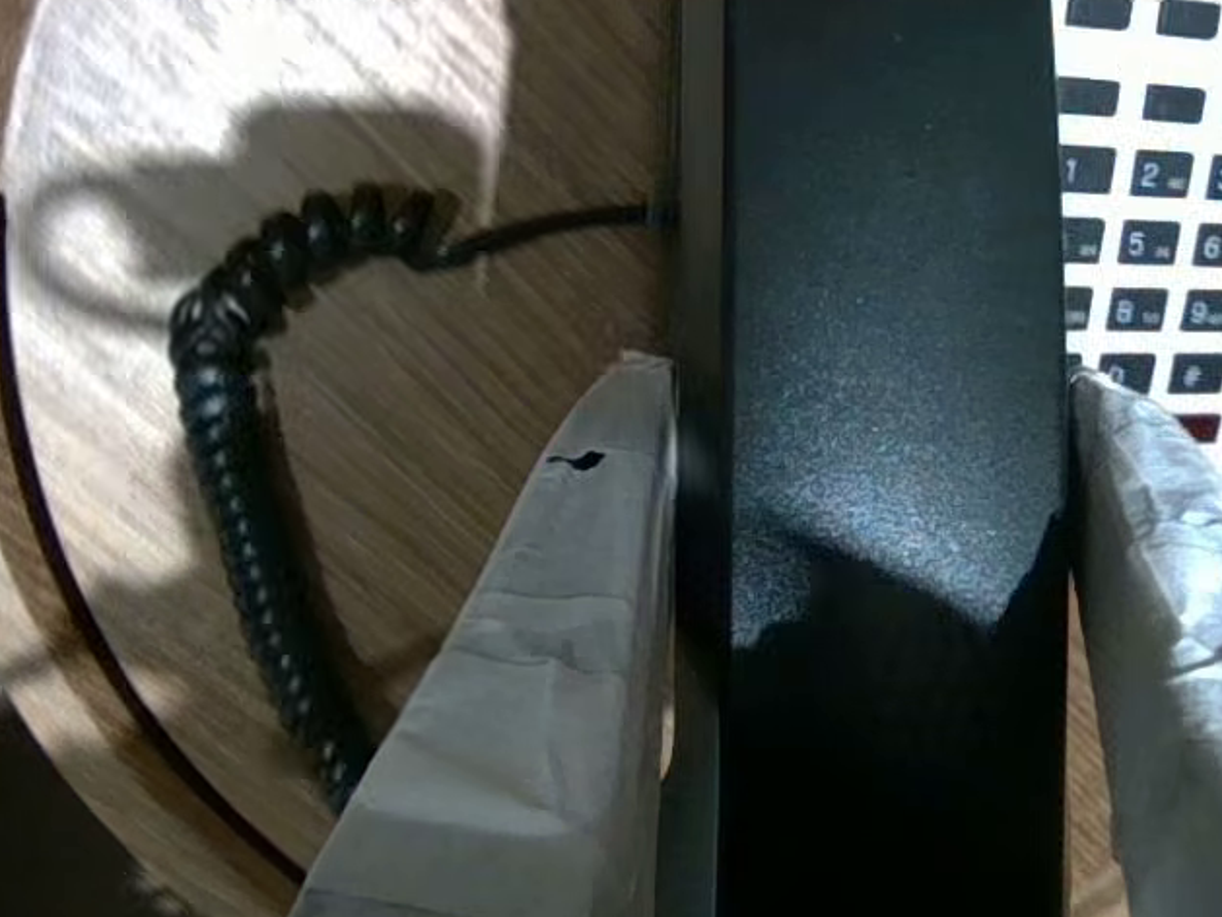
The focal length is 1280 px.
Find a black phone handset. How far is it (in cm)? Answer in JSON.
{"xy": [875, 237], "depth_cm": 10.1}
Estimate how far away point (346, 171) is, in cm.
26.9
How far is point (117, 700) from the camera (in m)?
0.276
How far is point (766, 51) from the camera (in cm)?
10.2
